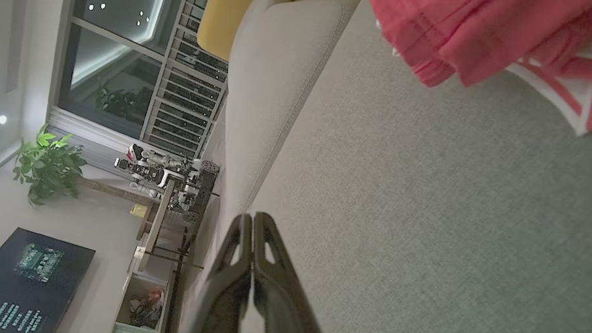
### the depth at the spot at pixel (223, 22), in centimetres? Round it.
274

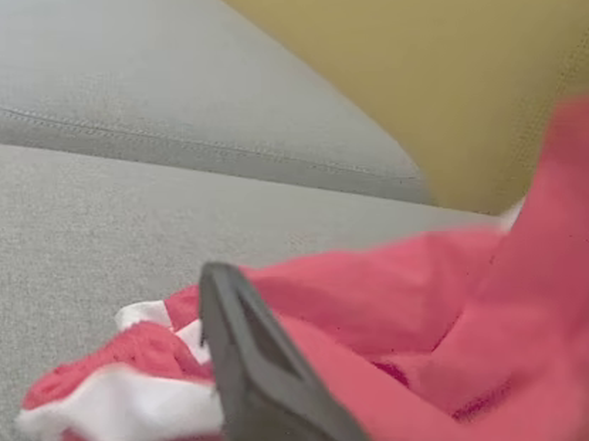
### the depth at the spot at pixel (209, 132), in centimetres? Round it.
73

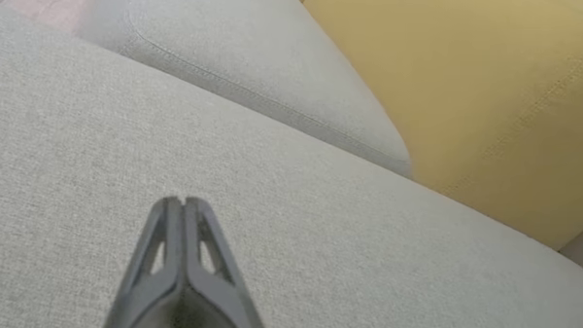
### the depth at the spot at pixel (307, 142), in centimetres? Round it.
52

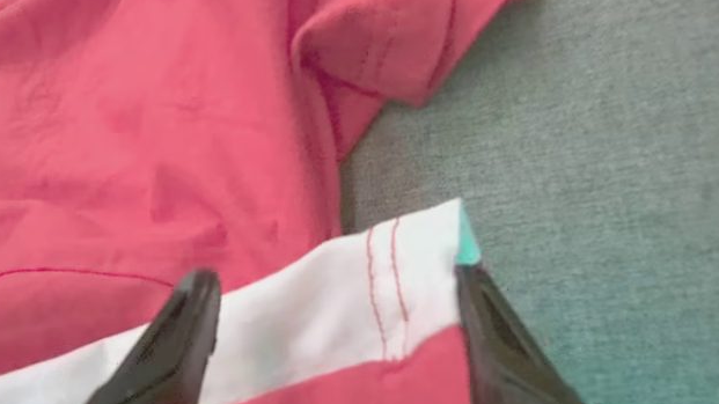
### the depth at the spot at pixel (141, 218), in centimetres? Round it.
15

